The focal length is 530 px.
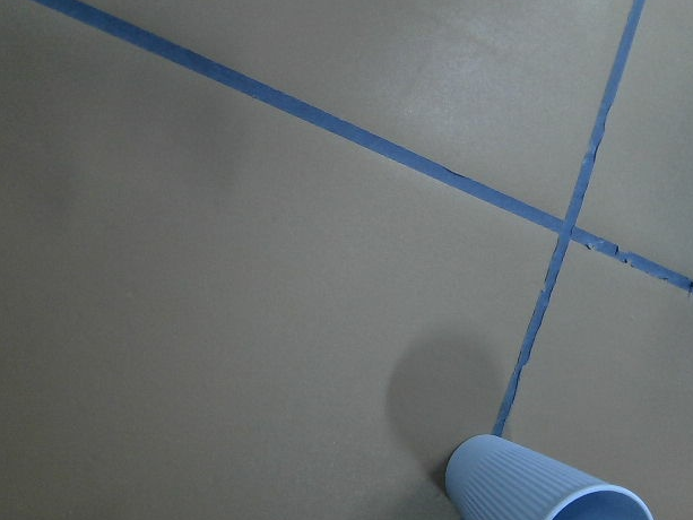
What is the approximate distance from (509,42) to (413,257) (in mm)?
158

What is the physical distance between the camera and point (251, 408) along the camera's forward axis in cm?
31.5

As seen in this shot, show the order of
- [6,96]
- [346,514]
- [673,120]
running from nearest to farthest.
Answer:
[6,96] < [346,514] < [673,120]

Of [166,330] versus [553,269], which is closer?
[166,330]

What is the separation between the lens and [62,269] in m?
0.28

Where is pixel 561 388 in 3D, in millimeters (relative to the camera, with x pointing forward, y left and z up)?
(379, -155, -92)

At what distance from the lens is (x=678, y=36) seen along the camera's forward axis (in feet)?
1.29

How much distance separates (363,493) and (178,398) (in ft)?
0.44

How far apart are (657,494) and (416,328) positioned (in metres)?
0.25

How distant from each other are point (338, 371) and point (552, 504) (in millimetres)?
138

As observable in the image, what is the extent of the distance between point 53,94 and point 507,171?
276 millimetres

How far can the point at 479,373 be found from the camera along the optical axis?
0.36 metres

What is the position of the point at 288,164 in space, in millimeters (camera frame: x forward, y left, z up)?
(313, 34, 57)

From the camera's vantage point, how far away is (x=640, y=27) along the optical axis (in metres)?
0.38

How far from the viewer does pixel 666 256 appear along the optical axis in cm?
40.0

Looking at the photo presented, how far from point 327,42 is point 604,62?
0.666 feet

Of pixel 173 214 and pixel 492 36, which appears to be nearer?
pixel 173 214

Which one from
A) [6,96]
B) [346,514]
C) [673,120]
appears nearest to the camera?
[6,96]

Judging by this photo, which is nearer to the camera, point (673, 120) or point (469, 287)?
point (469, 287)

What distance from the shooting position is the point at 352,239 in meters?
0.33

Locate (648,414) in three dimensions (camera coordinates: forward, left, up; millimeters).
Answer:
(404, -232, -119)

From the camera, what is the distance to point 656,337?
0.40 meters

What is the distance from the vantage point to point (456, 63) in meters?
0.34
